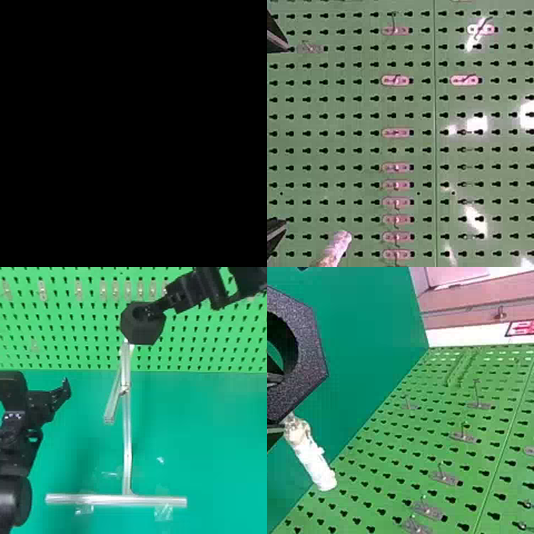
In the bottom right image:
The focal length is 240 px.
What's the camera's distance to the surface at x=515, y=300 in metres?
1.630
Report the depth value at the surface at x=397, y=454. Give it in metres.
0.760
Depth estimate for the surface at x=380, y=359, please. Give it in metres.
0.984
Is the distance from the camera to the surface at x=324, y=455 greater than the distance to the surface at x=431, y=286?
no
Which is nearest the camera out of the surface at x=326, y=469 and the surface at x=500, y=389?
surface at x=326, y=469
